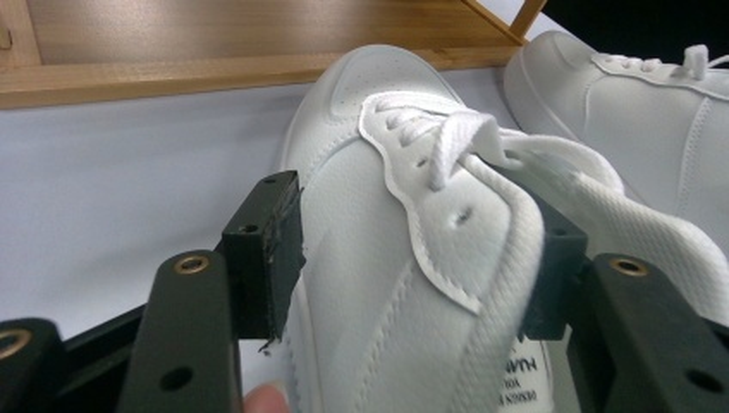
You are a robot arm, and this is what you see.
Depth comparison between point (196, 188) and point (367, 367): which is farther?
point (196, 188)
Can you tell how far point (535, 50) is from the camera (millimeters)?
approximately 307 mm
What is the Euclidean distance between point (367, 367) and point (551, 293) (millimeters)?
approximately 43 mm
